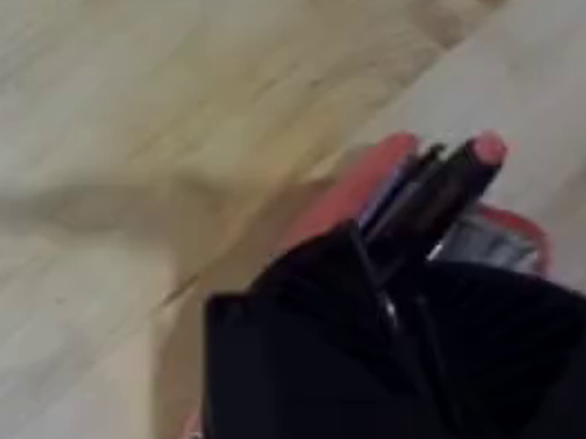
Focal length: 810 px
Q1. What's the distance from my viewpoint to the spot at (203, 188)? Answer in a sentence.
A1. Seen from the camera, the spot at (203, 188) lies at a depth of 15.6 inches.

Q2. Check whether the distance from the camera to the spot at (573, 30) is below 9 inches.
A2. nope

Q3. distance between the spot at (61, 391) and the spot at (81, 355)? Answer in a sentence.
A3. The straight-line distance between the spot at (61, 391) and the spot at (81, 355) is 0.7 inches.

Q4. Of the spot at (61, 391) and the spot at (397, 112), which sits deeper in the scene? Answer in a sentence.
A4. Depth comparison of the spot at (61, 391) and the spot at (397, 112): the farther is the spot at (397, 112).

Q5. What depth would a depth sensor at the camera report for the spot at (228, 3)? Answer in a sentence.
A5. By my estimate, the spot at (228, 3) is 16.4 inches from the camera.

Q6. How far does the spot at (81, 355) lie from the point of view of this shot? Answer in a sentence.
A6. The image puts the spot at (81, 355) at a depth of 14.6 inches.

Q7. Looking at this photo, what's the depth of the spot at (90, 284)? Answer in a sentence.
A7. The scene depth at the spot at (90, 284) is 14.9 inches.

